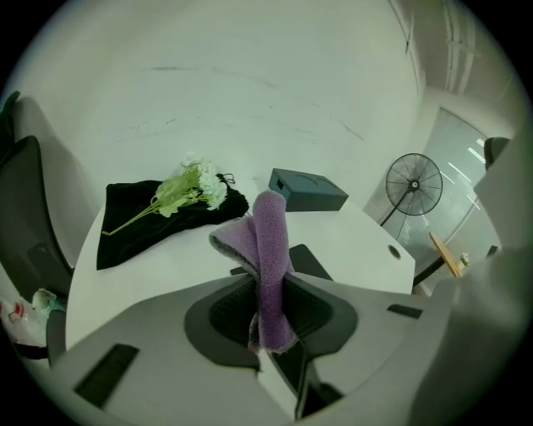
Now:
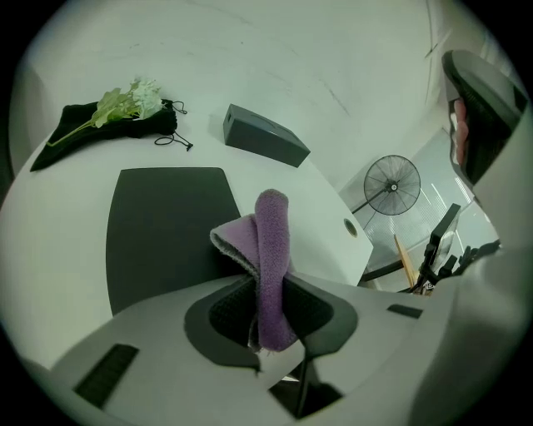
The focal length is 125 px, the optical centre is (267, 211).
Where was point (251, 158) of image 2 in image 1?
[307, 218]
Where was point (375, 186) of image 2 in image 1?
[397, 190]
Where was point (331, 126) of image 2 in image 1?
[349, 155]
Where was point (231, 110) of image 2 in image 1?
[280, 176]
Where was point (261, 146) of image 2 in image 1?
[311, 205]
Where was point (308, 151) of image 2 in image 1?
[347, 196]
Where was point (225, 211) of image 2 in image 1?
hidden
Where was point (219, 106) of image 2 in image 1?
[261, 169]
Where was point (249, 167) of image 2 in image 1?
[311, 229]
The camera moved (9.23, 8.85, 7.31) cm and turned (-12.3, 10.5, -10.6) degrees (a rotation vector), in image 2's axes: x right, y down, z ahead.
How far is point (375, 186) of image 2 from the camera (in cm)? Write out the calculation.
Match in image 1: (397, 190)
Lens distortion: too large to triangulate
Depth by eye ≈ 146.4 cm
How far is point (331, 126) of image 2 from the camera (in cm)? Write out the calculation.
Match in image 1: (349, 155)
Lens distortion: too large to triangulate
Depth by eye ≈ 59.3 cm
